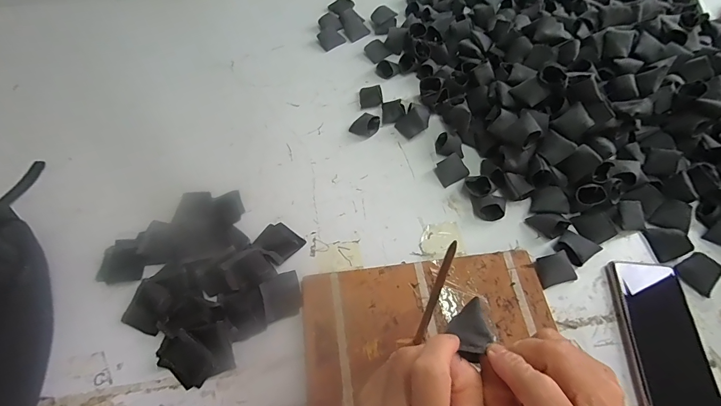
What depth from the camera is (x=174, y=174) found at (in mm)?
536

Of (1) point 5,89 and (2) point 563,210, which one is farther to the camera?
(1) point 5,89

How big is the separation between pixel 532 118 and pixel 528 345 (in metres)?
0.350

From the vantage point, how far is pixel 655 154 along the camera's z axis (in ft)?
1.610

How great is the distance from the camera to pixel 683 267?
0.429m

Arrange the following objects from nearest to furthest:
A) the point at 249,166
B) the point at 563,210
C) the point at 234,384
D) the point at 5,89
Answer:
the point at 234,384
the point at 563,210
the point at 249,166
the point at 5,89

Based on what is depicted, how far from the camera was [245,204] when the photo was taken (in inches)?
19.58

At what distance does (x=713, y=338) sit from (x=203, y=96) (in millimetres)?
765

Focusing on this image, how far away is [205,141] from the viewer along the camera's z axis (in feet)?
1.853

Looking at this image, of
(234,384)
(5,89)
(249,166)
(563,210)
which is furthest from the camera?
(5,89)

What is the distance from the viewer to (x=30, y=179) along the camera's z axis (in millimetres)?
521

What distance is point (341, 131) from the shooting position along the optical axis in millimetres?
568

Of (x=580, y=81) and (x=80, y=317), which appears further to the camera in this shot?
(x=580, y=81)

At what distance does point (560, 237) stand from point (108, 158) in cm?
64.7

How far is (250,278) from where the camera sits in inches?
16.90

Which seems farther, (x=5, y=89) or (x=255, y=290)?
(x=5, y=89)

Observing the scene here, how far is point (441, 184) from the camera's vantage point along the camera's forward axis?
514 mm

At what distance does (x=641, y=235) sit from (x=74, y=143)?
0.821m

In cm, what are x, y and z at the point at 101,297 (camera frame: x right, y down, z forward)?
(-30.5, 11.1, 42.9)

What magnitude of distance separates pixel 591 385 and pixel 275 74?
60.5 centimetres

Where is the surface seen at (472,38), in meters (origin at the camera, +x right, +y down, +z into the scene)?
(0.186, -0.275, 0.608)

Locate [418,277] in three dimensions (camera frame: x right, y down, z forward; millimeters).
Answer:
(69, 89, 431)

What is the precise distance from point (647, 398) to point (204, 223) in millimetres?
525
